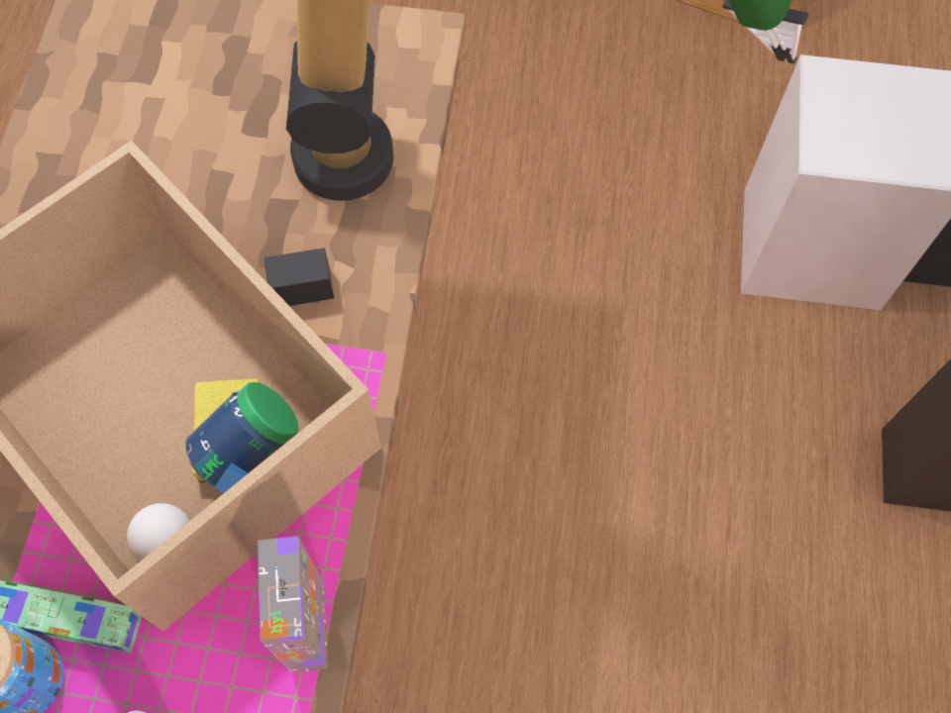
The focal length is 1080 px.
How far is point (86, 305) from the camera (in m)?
1.288
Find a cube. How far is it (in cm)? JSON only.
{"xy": [230, 477], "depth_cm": 107.3}
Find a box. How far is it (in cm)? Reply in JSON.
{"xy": [300, 276], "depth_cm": 125.2}
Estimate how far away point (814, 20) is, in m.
2.573
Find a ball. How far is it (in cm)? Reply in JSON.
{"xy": [154, 528], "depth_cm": 110.8}
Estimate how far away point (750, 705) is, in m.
1.927
